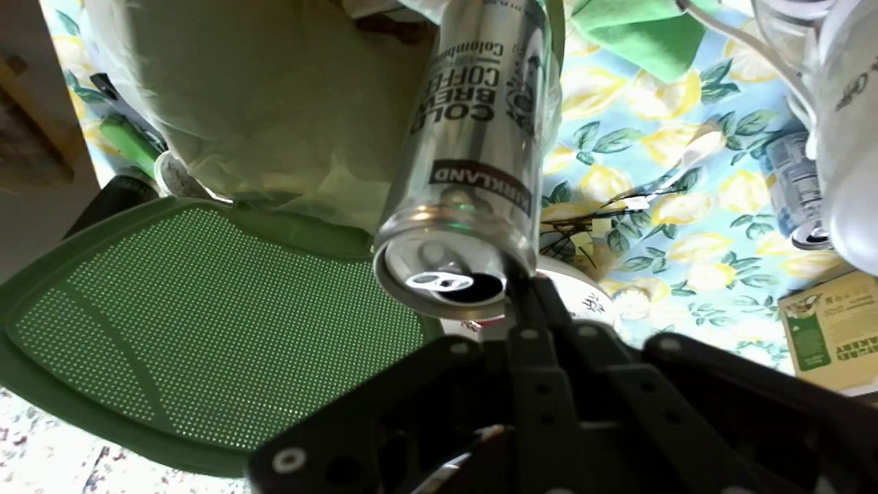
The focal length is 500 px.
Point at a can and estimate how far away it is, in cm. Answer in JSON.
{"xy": [473, 138], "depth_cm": 17.0}
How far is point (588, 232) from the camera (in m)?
0.727
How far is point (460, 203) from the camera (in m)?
0.157
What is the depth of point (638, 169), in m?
0.618
